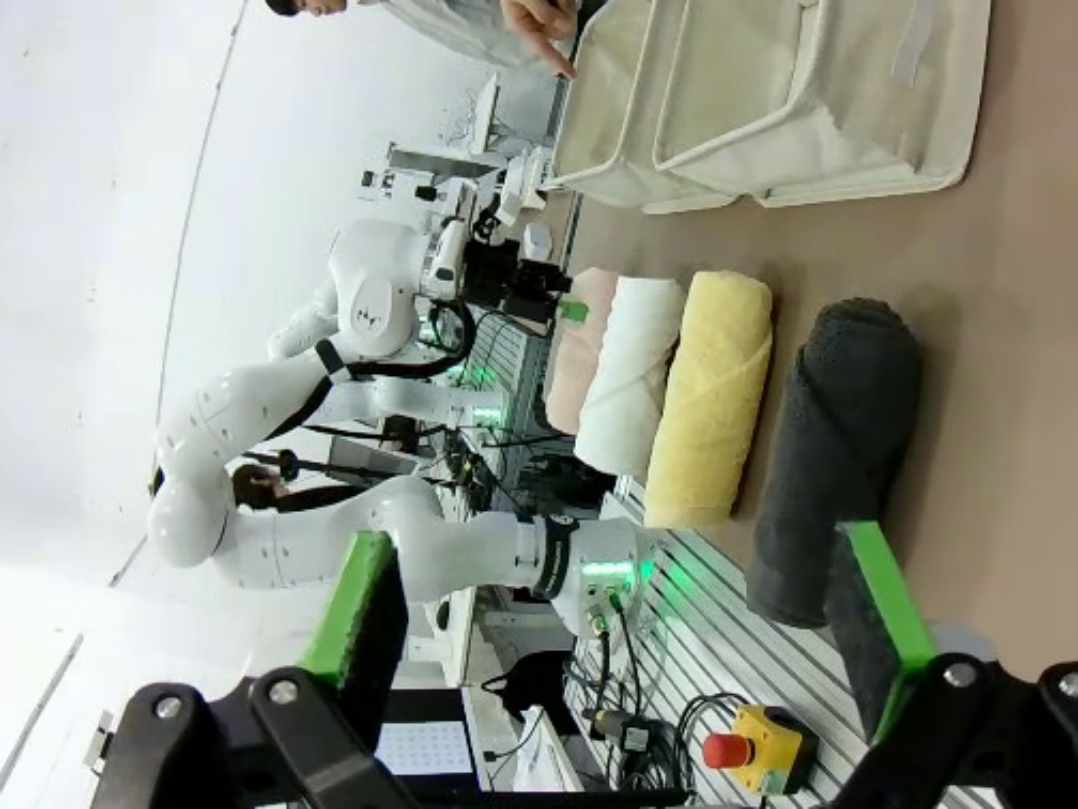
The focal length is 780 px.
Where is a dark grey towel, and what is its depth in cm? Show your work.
Location: (852, 397)
Edge pixels: (799, 627), (874, 299)
Apparent size = sqrt((874 - 799)^2 + (627 - 299)^2) = 336 px
Physical size ≈ 21.5 cm
Depth = focal length * physical size / apparent size = 780 * 21.5 / 336 = 49.9 cm
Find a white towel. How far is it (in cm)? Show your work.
Location: (619, 422)
Edge pixels: (606, 472), (654, 279)
Apparent size = sqrt((654 - 606)^2 + (472 - 279)^2) = 199 px
Physical size ≈ 20.8 cm
Depth = focal length * physical size / apparent size = 780 * 20.8 / 199 = 81.5 cm
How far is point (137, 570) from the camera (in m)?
3.781
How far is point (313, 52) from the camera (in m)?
4.307
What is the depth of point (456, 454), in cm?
254.0
